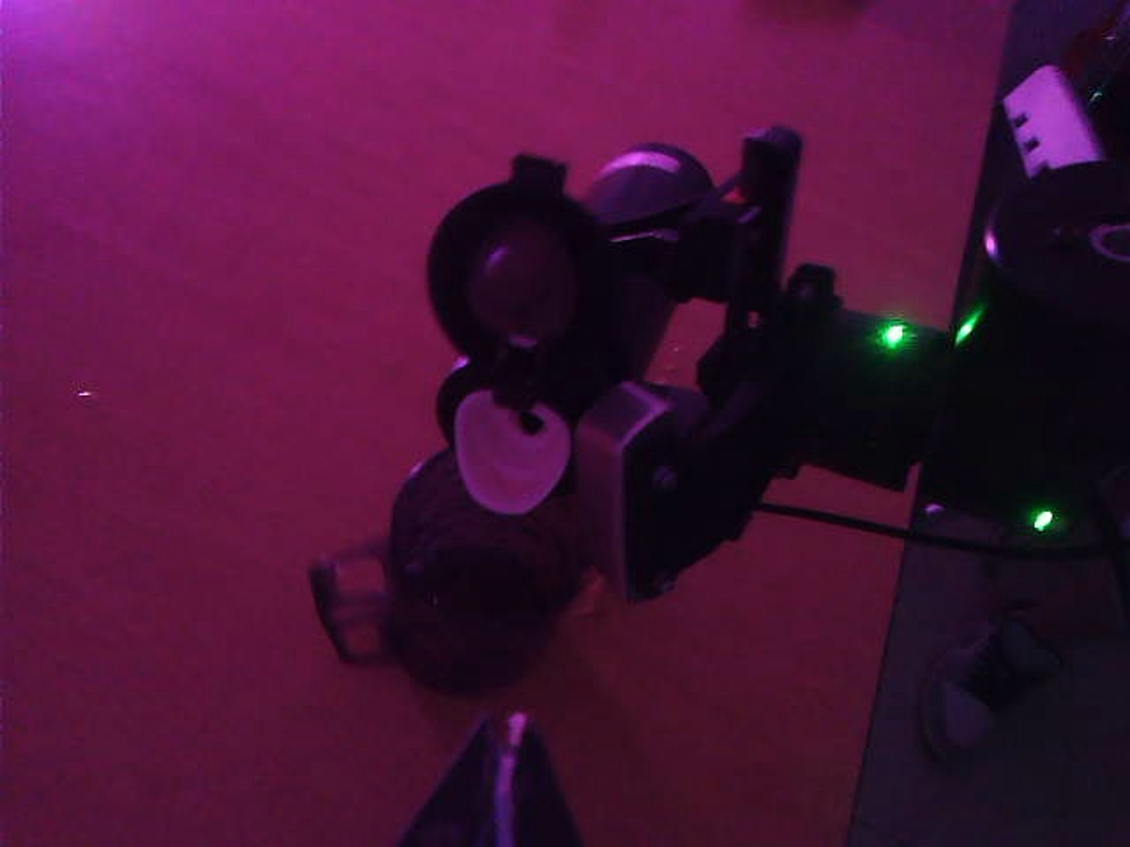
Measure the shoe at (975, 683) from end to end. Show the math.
Actual size ≈ 21.9 cm
Edges: (923, 733), (1031, 632)
Apparent size = √((1031 - 923)² + (733 - 632)²) = 148 px
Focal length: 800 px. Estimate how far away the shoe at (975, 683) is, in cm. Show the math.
Depth = focal length · actual size / apparent size = 800 · 21.9 / 148 = 118.4 cm
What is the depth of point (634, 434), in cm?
23.1
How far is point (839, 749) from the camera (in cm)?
38.6
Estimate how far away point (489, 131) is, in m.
0.585
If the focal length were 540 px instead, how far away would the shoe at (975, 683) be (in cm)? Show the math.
Depth = focal length · actual size / apparent size = 540 · 21.9 / 148 = 79.9 cm
